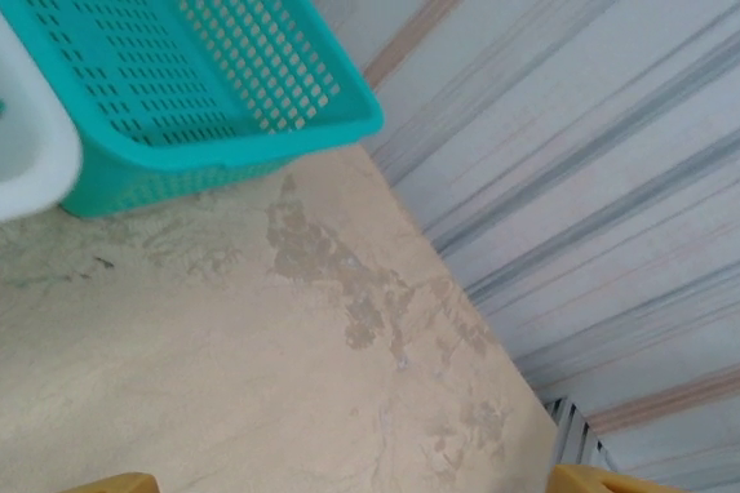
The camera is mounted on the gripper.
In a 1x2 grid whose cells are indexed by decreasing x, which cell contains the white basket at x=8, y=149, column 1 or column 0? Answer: Column 1
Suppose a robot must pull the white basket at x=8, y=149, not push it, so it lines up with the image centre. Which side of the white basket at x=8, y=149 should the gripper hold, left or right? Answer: Right
